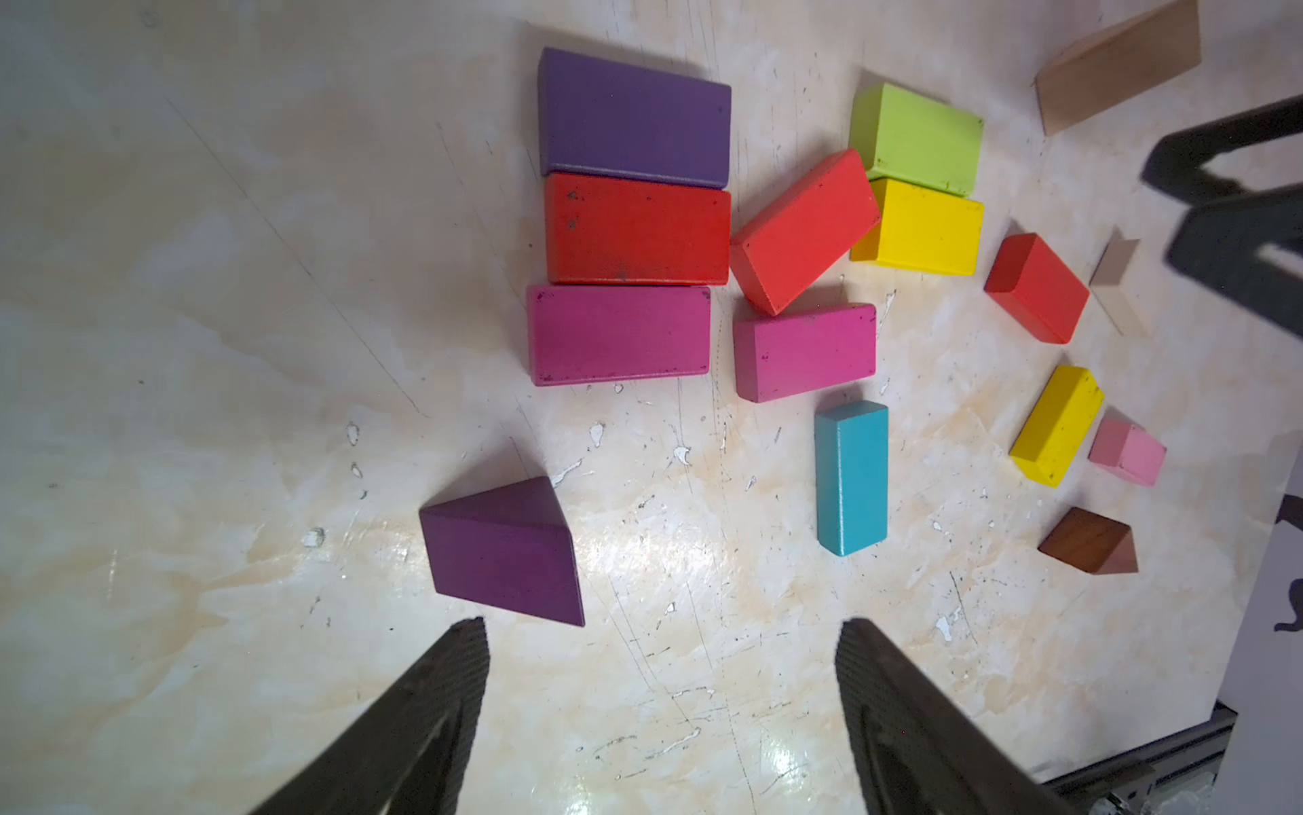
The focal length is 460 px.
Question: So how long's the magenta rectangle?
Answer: 6.1 cm

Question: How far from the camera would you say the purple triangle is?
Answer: 13.3 cm

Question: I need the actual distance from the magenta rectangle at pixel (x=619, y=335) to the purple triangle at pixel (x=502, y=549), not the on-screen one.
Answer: 7.0 cm

